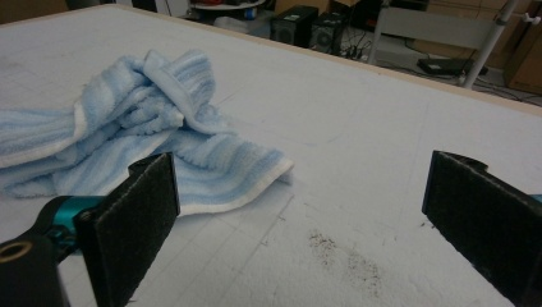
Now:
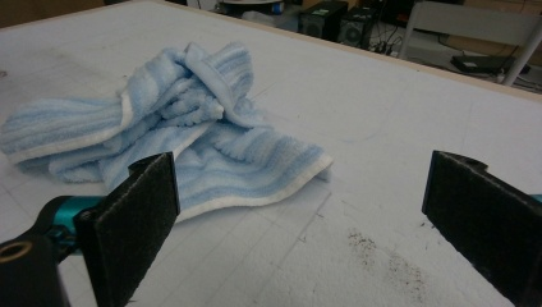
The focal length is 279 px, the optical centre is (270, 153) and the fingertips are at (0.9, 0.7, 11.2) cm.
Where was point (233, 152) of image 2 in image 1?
[195, 160]
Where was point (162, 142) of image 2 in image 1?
[121, 152]
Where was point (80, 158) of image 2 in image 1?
[30, 172]
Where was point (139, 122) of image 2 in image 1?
[95, 132]
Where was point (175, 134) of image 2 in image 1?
[135, 144]
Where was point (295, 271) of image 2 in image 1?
[257, 275]
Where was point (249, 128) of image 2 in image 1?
[211, 135]
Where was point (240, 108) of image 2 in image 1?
[203, 114]
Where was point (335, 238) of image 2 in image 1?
[296, 240]
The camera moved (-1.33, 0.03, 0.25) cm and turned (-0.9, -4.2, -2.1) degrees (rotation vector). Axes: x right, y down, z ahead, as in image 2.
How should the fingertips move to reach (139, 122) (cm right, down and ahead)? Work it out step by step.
Match in image 1: (95, 132)
Lens distortion: small
Corrected for the turn = (95, 132) rotated by (0.9, 4.2, 2.1) degrees = (123, 123)
Shift in x = 123 - 139 = -16 px
Pixels from centre = 123 - 270 = -147 px
Depth = (focal length · move right - pixels from centre · move ahead) / shift = (279 · (-1.33) - (-147) · 0.25) / (-16) = (-371.07 - (-36.75)) / (-16) = -334.32 / (-16) = 20.9 cm
Right of the camera = (x - centre x) · depth / focal length = (139 - 270) · 20.9 / 279 = -9.8 cm
Down from the camera = (y - centre y) · depth / focal length = (122 - 153) · 20.9 / 279 = -2.3 cm
From the fingertips = (right, down, depth) - fingertips = (-9.8, -2.3, 20.9) - (0.9, 0.7, 11.2) = (-10.7, -3.0, 9.7) cm
Between the fingers? no
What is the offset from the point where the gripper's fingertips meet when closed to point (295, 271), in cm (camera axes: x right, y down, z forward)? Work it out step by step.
Match in image 1: (257, 275)
Lens distortion: small
Corrected for the turn = (257, 275) rotated by (0.9, 4.2, 2.1) degrees = (273, 269)
Shift in x = 273 - 295 = -22 px
Pixels from centre = 273 - 270 = 3 px
Depth = (focal length · move right - pixels from centre · move ahead) / shift = (279 · (-1.33) - 3 · 0.25) / (-22) = (-371.07 - 0.75) / (-22) = -371.82 / (-22) = 16.9 cm
Right of the camera = (x - centre x) · depth / focal length = (295 - 270) · 16.9 / 279 = 1.5 cm
Down from the camera = (y - centre y) · depth / focal length = (271 - 153) · 16.9 / 279 = 7.1 cm
From the fingertips = (right, down, depth) - fingertips = (1.5, 7.1, 16.9) - (0.9, 0.7, 11.2) = (0.6, 6.4, 5.7) cm
Between the fingers? no
